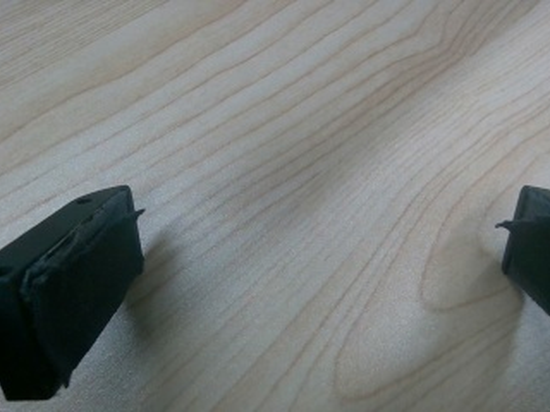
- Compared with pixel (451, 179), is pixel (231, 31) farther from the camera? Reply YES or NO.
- YES
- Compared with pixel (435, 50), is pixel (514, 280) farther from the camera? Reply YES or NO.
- NO
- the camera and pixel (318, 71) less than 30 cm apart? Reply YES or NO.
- YES
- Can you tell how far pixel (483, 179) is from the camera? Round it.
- roughly 12 cm
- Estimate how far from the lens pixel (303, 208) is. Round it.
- roughly 12 cm
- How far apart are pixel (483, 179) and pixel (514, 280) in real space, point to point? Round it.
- roughly 3 cm
